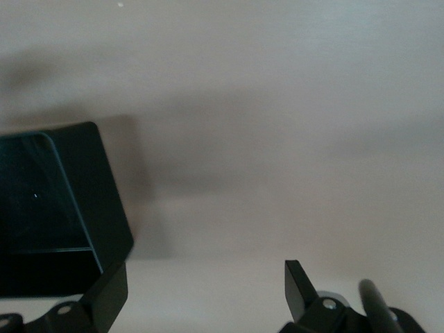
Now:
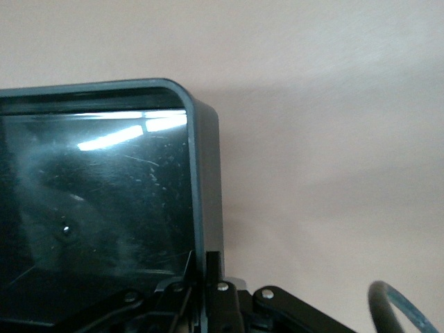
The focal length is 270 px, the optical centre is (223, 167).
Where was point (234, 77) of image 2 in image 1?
[120, 78]
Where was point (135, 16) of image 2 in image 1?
[57, 38]
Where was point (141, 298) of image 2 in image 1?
on the gripper
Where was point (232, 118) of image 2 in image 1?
[122, 104]
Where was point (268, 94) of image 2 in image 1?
[142, 90]
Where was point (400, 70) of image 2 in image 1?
[220, 76]
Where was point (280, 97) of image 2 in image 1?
[149, 92]
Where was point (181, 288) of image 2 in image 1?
on the gripper
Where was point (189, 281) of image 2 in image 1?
on the gripper
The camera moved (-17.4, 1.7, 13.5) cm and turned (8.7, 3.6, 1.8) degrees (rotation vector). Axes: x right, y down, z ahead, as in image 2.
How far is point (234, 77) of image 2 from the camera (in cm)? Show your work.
Same point in image 1: (120, 78)
Lens distortion: small
Corrected for the turn = (120, 78) rotated by (-8.7, -3.6, -1.8) degrees = (102, 123)
Disparity in x = 102 - 234 = -132 px
Pixels from centre = 102 - 223 = -121 px
Depth = (focal length · move right - pixels from centre · move ahead) / disparity = (270 · (-17.4) - (-121) · 13.5) / (-132) = (-4698 - (-1633.5)) / (-132) = -3064.5 / (-132) = 23.2 cm
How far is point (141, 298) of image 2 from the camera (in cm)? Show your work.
Same point in image 1: it moves with the camera, so can't triangulate
Estimated depth ≈ 10.9 cm
